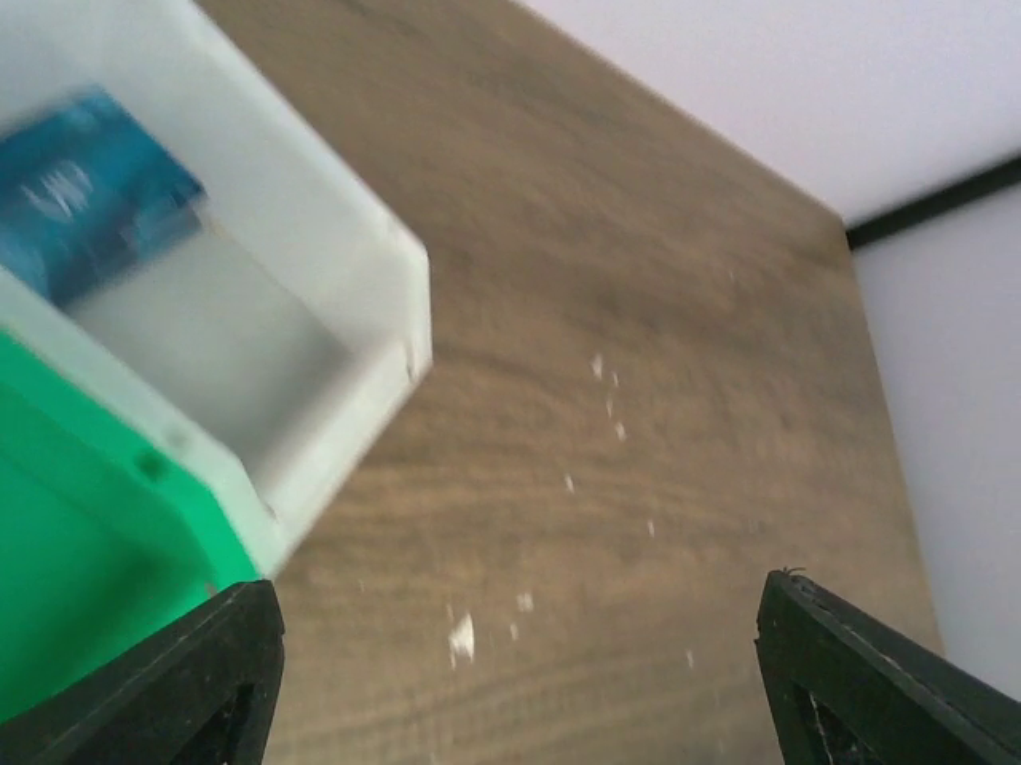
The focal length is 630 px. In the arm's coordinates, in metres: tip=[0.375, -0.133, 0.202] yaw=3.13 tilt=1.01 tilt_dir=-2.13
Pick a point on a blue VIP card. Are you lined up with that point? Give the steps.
Blue VIP card: pixel (98, 198)
Going straight down, the gripper lands at: (201, 627)
Error right in the picture ≈ -0.067 m
Error up in the picture ≈ 0.146 m
Picture right, in the arm's axes = (cos(yaw), sin(yaw)) = (cos(3.13), sin(3.13)) = (-1.000, 0.012)
Picture up, in the arm's axes = (-sin(yaw), cos(yaw)) = (-0.012, -1.000)
Move = error right × picture right + error up × picture up = -0.067 × (-1.000, 0.012) + 0.146 × (-0.012, -1.000) = (0.065, -0.147) m
New position = tip + move = (0.375, -0.133) + (0.065, -0.147) = (0.440, -0.280) m
Distance to move = √(0.065² + (-0.147)²) = 0.161 m
Lined up (within 0.02 m)? 0.161 ≥ 0.02, so no
